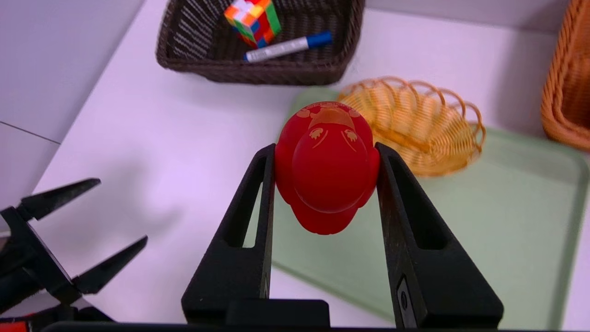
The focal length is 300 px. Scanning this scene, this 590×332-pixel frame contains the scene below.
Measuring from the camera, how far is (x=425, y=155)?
14.94 inches

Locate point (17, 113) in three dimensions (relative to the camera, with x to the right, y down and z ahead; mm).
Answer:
(-476, -94, 504)

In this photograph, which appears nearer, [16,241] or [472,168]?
[16,241]

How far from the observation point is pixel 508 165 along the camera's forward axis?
1.207 feet

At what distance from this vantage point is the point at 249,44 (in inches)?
19.74

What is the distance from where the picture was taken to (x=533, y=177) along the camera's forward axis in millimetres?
357

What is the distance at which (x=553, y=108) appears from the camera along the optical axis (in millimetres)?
297

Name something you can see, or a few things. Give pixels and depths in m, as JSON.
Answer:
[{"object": "duck", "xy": [328, 177], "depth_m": 0.094}]

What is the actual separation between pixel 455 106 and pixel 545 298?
233mm

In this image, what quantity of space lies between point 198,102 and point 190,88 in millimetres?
37

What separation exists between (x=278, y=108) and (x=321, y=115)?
0.383 metres

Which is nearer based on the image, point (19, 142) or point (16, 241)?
point (16, 241)

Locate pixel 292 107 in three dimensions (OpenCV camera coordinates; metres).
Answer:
(-0.008, -0.094, 0.465)

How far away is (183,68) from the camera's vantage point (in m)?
0.413

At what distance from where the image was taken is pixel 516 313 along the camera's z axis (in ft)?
1.059

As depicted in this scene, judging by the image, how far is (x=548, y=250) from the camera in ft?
1.091

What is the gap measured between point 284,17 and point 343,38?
0.389ft

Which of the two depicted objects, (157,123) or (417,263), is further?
(157,123)
